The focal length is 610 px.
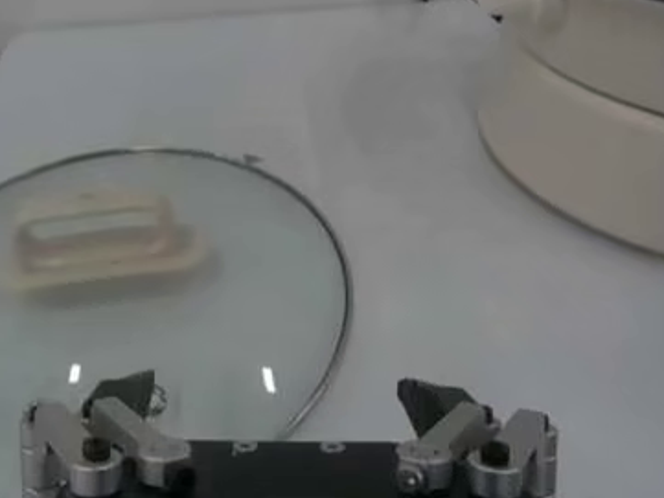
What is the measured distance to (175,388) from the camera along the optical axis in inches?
11.72

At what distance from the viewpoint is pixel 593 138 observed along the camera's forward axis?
1.205ft

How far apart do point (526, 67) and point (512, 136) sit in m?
0.049

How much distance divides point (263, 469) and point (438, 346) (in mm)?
196

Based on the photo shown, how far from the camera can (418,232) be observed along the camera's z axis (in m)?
0.402

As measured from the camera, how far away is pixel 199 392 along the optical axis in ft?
0.975

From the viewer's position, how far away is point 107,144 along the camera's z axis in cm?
45.9

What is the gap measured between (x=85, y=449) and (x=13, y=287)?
193 millimetres

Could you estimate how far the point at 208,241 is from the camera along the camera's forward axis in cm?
37.3

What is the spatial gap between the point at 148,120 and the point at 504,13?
0.924ft

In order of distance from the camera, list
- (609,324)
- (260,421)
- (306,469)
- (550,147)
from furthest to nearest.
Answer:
(550,147) → (609,324) → (260,421) → (306,469)

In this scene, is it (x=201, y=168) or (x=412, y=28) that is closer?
(x=201, y=168)

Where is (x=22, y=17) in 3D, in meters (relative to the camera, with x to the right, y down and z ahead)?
(-0.325, -0.244, 0.593)

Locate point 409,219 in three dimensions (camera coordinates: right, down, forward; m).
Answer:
(0.049, -0.020, 0.410)

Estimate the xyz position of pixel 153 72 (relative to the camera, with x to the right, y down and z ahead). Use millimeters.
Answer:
(-168, -166, 548)

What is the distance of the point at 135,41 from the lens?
23.47 inches

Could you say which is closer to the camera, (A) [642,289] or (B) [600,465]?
(B) [600,465]

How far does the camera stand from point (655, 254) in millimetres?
394

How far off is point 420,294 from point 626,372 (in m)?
0.109

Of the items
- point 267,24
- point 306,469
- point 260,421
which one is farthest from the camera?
point 267,24

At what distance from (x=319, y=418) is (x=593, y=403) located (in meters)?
0.134

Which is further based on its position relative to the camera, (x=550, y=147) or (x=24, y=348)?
(x=550, y=147)

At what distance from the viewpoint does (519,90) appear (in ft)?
1.322
